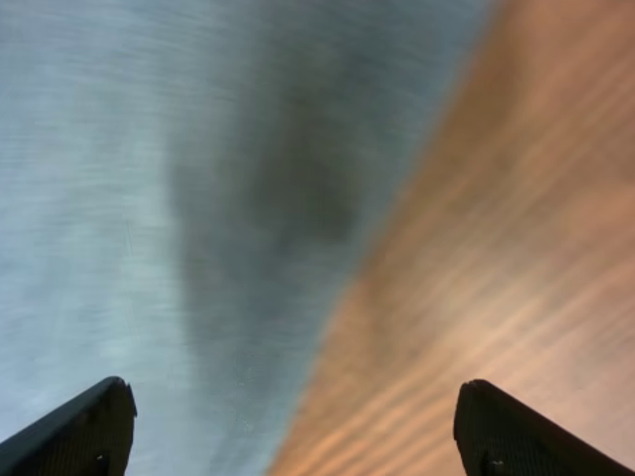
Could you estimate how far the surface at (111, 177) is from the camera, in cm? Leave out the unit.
14.1

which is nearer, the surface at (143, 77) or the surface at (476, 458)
surface at (476, 458)

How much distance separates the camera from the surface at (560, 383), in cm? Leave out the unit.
17.3

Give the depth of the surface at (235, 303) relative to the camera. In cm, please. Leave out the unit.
15.8

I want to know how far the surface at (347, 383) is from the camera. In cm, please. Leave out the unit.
17.1

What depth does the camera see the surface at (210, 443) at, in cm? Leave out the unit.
18.0

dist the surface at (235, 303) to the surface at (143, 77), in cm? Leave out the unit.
8.0

